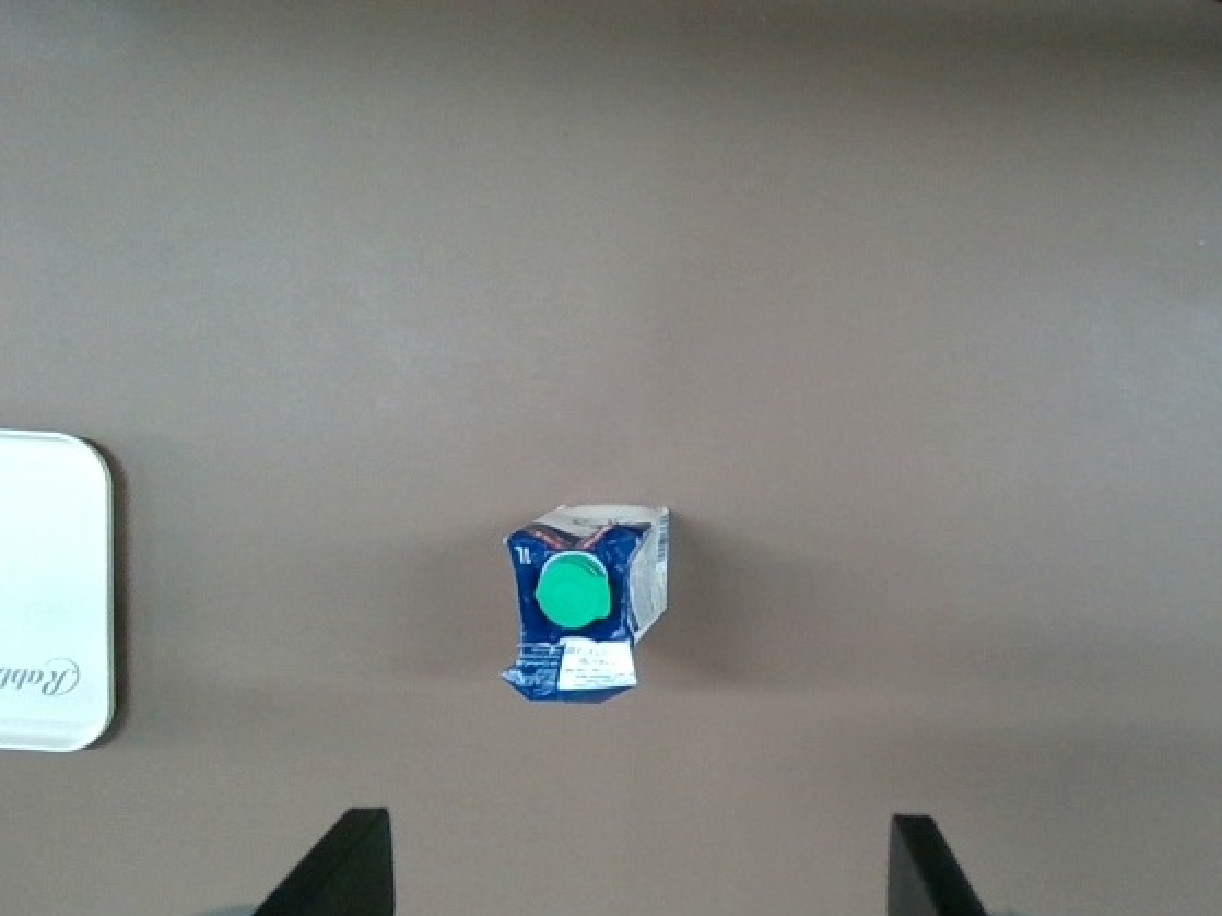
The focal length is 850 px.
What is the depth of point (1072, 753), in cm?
58.4
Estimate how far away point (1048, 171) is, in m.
0.545
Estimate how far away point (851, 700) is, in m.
0.582
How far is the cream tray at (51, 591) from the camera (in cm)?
58.5
